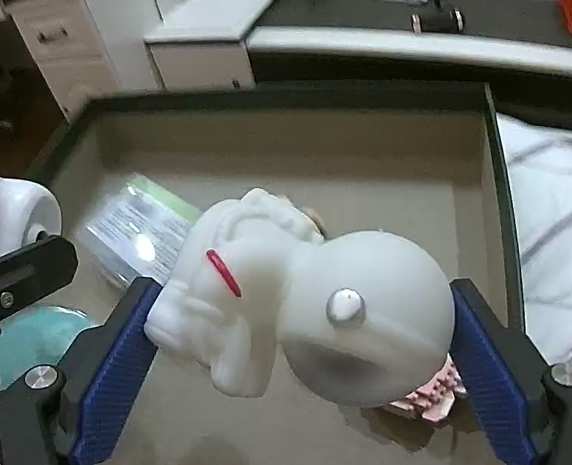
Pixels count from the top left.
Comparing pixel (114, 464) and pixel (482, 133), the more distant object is pixel (482, 133).
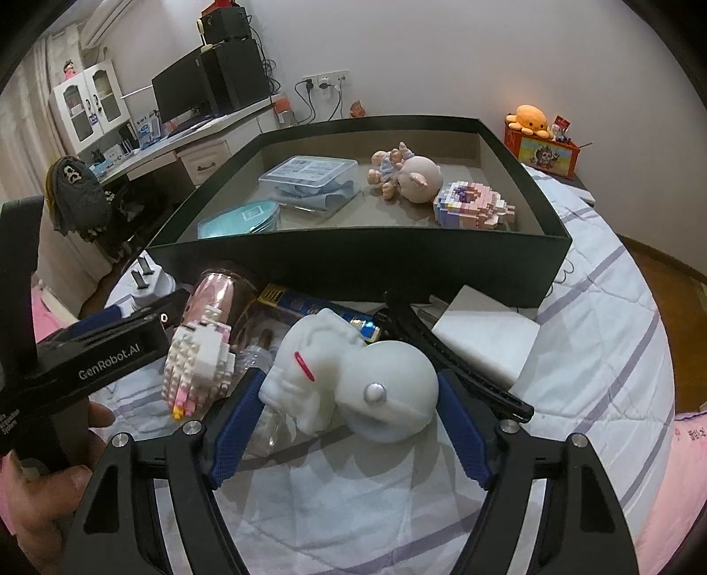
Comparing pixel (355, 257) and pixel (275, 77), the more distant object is pixel (275, 77).
